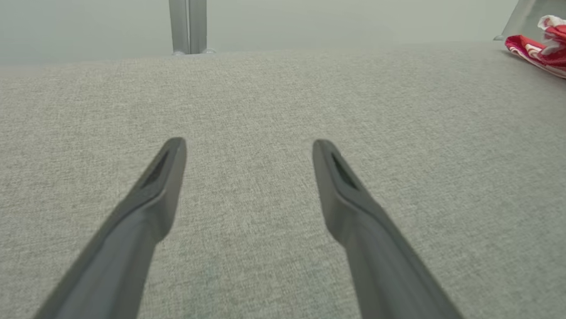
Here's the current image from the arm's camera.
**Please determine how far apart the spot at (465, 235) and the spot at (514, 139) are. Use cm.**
13.2 centimeters or so.

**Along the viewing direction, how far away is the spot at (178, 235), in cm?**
Close to 15.3 centimeters.

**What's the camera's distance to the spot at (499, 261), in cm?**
Estimated at 17.7 centimeters.

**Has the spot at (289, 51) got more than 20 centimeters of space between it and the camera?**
yes

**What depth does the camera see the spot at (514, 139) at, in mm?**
Estimated at 266 millimeters.

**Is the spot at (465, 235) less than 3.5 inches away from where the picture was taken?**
no

